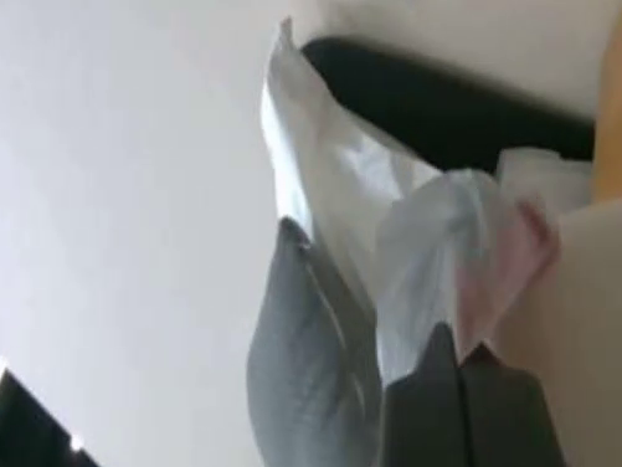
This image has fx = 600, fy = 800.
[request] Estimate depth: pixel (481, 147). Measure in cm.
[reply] roughly 78.5 cm
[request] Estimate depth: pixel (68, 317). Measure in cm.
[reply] roughly 179.8 cm
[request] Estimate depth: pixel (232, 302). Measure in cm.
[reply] roughly 141.1 cm
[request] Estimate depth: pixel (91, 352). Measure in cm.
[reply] roughly 196.3 cm
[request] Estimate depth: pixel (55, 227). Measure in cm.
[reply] roughly 141.2 cm
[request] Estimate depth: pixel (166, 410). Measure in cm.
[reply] roughly 191.8 cm
